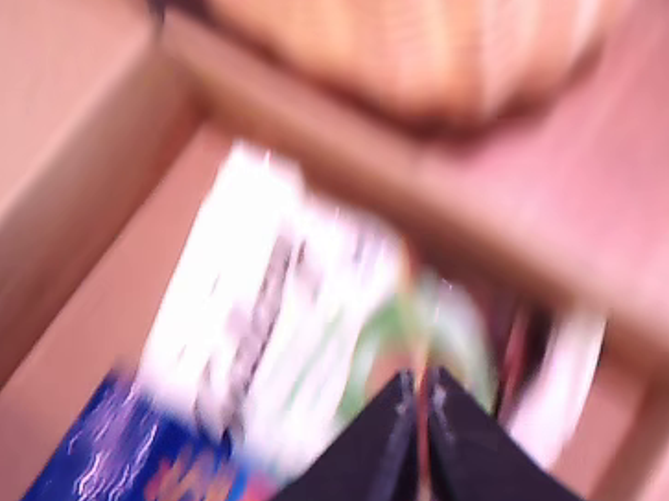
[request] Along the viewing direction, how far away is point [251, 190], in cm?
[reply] 27
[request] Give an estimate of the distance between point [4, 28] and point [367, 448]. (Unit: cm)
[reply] 20
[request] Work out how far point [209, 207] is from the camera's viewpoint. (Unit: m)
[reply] 0.27
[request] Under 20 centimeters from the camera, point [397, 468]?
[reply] yes
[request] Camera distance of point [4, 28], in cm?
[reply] 25
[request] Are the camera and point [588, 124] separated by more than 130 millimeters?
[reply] yes
